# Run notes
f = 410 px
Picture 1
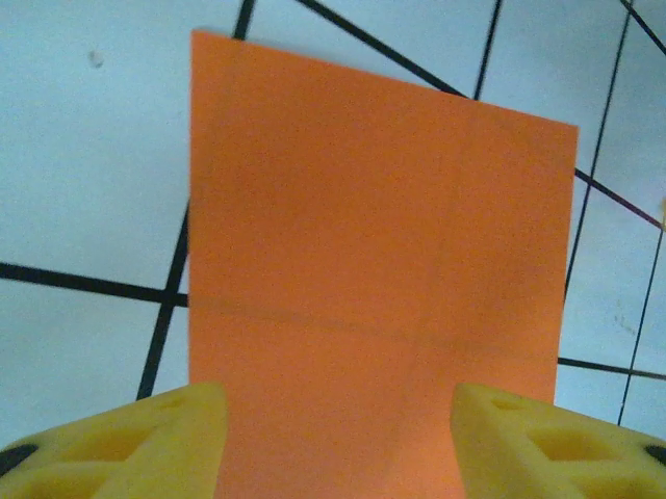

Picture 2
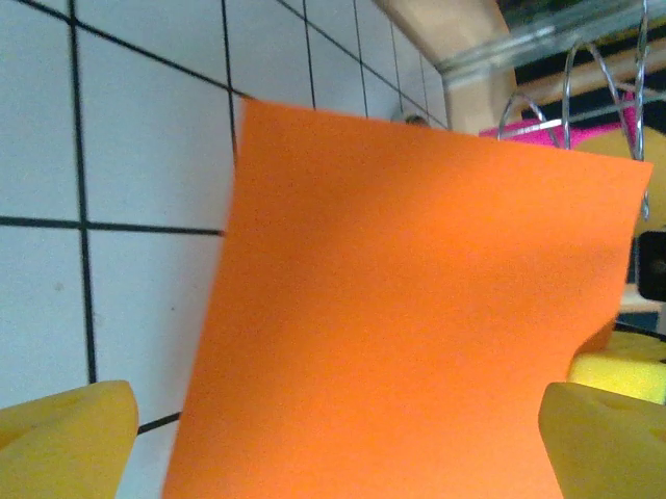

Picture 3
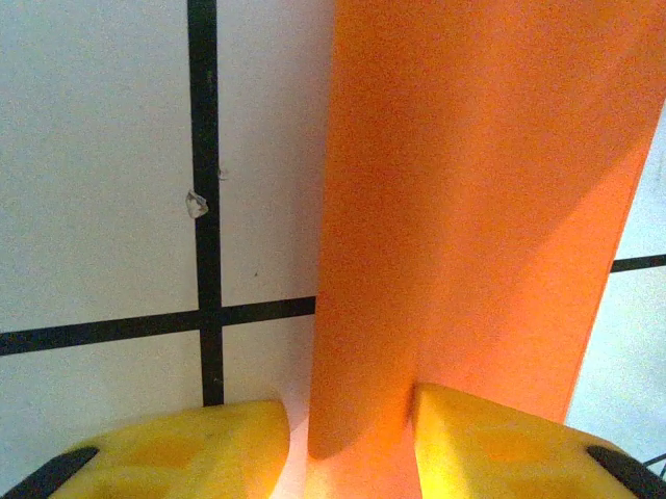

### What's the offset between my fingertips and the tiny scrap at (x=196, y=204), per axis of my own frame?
2.2 cm left, 5.1 cm up, 1.0 cm back

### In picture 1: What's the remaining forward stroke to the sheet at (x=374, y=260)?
6.8 cm

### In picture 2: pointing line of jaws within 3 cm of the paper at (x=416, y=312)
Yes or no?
No

